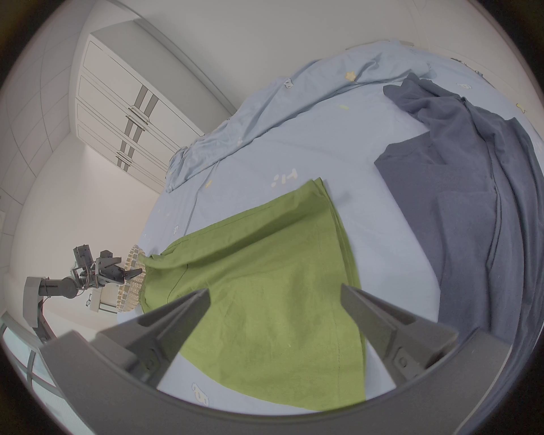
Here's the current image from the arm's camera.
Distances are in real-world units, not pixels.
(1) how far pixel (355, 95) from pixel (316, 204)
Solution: I get 33.7cm.
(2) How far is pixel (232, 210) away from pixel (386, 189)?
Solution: Estimated: 26.5cm.
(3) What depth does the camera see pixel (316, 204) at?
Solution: 17.7cm, roughly.
